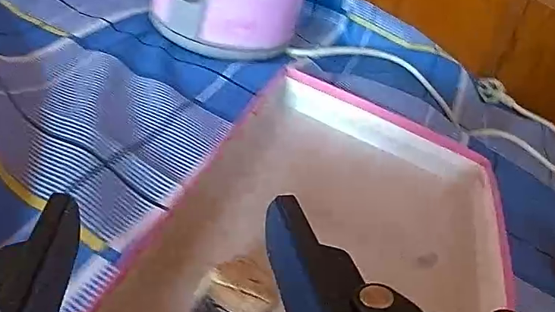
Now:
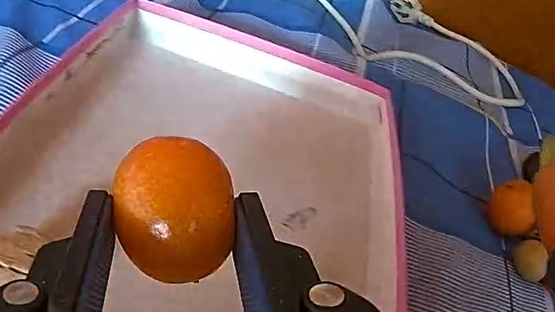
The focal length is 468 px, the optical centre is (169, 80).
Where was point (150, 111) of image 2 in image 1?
[303, 170]
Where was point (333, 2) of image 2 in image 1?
[431, 81]
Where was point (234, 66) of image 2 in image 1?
[363, 135]
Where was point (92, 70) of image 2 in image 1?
[252, 131]
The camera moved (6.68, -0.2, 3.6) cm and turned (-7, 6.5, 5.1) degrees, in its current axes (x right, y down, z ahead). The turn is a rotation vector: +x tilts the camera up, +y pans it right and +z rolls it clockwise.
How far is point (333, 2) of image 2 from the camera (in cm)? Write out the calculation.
Same point in image 1: (431, 81)
Lens distortion: too large to triangulate
Depth ~ 46.1 cm
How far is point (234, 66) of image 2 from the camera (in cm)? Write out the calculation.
Same point in image 1: (363, 135)
Lens distortion: too large to triangulate
Depth ~ 31.7 cm
